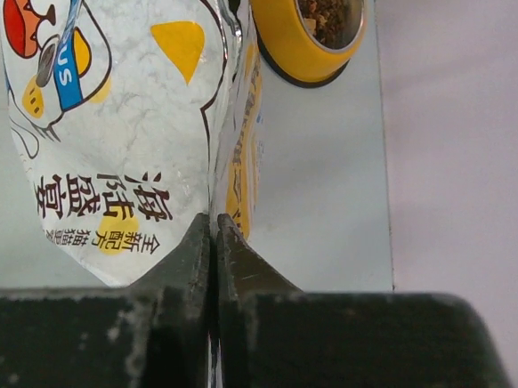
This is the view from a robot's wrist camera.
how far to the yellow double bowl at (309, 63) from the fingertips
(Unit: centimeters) 39.3 cm.
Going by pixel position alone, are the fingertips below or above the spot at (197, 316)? Above.
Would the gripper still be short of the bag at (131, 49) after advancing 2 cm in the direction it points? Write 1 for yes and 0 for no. 1
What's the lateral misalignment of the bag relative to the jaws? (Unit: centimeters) 3.1 cm left.
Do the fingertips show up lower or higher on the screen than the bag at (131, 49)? Lower.
